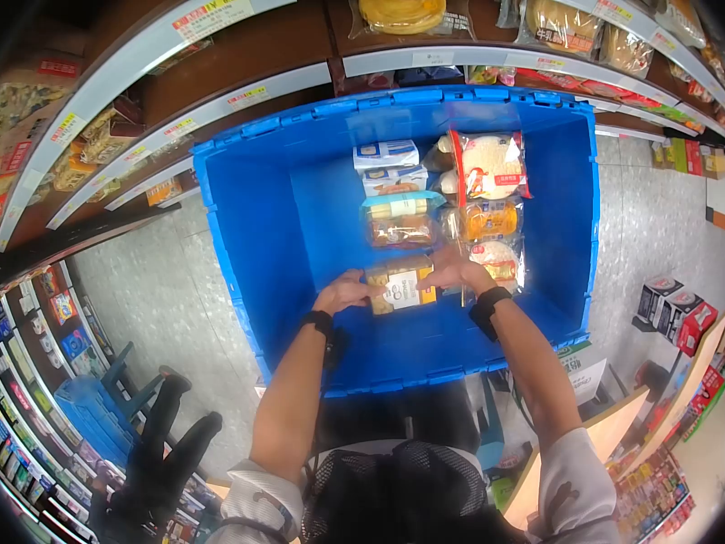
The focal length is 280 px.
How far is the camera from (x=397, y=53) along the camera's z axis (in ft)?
0.969

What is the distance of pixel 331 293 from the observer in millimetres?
438

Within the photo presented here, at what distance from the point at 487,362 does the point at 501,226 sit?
0.909 feet

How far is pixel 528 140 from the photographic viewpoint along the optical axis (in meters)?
0.431

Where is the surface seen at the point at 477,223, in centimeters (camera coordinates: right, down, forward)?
(22.8, -9.6, 51.4)

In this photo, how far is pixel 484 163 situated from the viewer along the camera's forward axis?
45.0cm

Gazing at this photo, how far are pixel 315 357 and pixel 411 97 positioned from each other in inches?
13.58

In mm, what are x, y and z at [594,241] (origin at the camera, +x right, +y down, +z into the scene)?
(384, -52, 339)

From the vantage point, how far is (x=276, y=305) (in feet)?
1.628

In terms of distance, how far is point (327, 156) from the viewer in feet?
2.097

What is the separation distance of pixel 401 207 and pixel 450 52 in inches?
11.99

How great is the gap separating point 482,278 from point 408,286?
17.9cm

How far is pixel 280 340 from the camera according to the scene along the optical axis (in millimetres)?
474

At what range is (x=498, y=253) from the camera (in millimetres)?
528

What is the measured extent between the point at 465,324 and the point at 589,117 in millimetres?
444

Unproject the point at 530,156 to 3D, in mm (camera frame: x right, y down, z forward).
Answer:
(330, -229, 442)

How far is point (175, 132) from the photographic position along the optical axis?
344 millimetres
